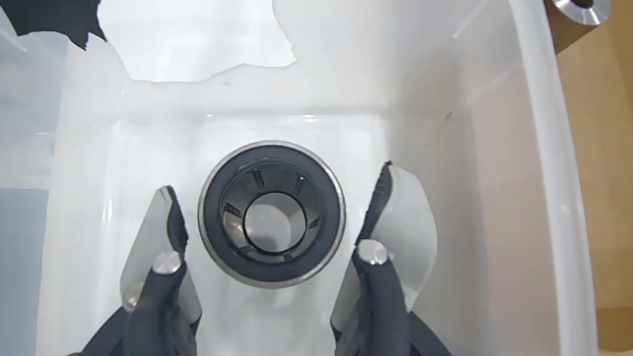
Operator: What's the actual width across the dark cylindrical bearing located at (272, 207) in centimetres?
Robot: 5.0 cm
